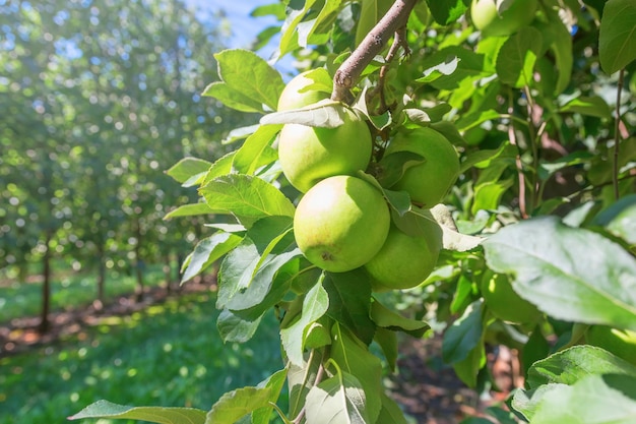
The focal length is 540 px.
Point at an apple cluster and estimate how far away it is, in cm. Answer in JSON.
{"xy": [358, 202], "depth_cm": 39.4}
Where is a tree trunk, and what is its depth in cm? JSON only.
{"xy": [46, 288], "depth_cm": 405.0}
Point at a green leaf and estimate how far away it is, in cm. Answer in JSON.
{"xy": [246, 197], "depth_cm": 44.7}
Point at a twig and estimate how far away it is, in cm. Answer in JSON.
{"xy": [617, 136], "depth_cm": 58.1}
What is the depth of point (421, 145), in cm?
44.3
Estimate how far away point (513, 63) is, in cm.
62.1
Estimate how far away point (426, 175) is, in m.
0.441
